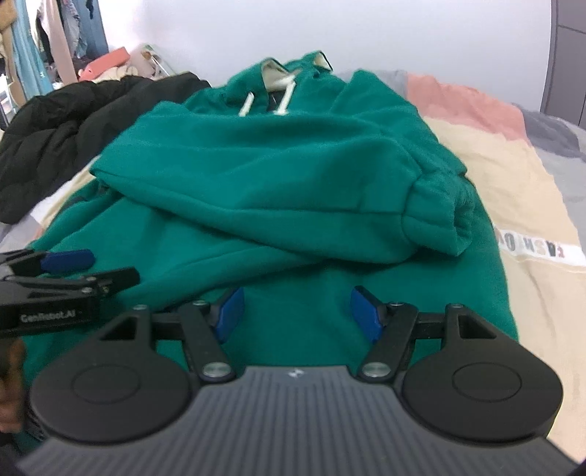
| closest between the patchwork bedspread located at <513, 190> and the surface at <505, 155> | The patchwork bedspread located at <513, 190>. |
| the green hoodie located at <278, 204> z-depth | 16.4 cm. |
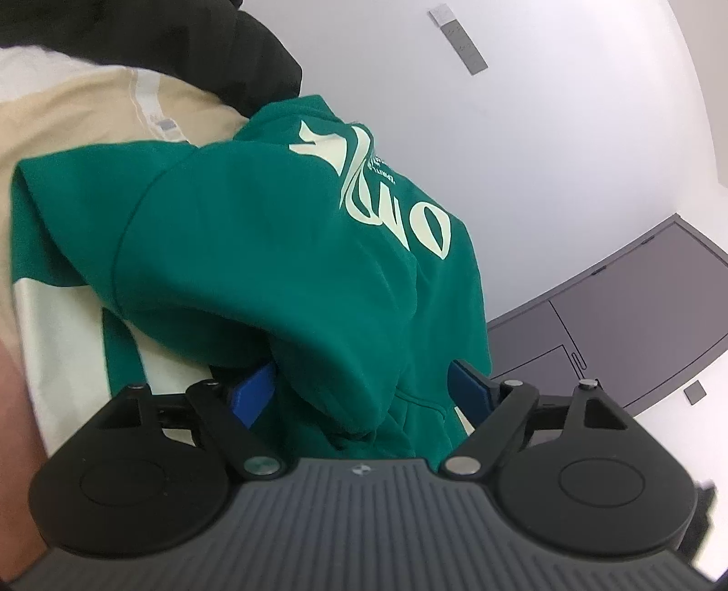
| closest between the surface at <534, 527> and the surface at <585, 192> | The surface at <534, 527>. |
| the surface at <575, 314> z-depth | 153.6 cm. |
